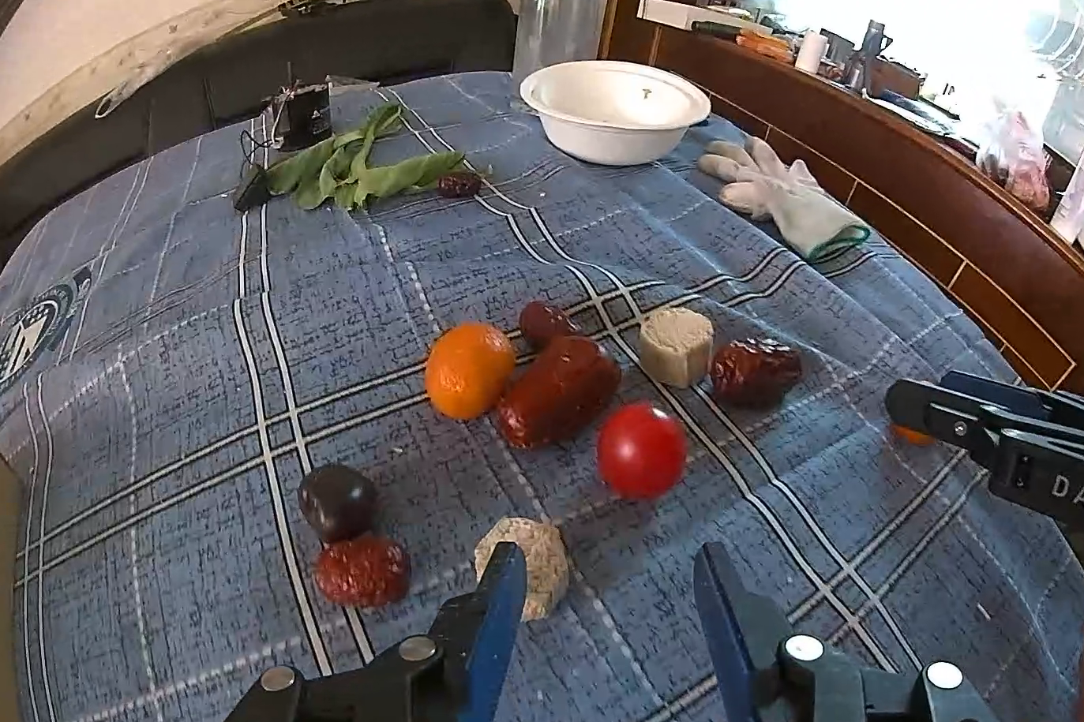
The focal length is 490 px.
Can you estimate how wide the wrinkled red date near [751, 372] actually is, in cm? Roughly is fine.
3 centimeters.
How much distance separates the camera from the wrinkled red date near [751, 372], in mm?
188 millimeters.
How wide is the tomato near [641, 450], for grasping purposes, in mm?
28 millimeters.
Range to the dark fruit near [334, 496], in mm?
127 millimeters.
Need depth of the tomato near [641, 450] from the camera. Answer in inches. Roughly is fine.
6 inches.
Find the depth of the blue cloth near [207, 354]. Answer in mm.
158 millimeters.
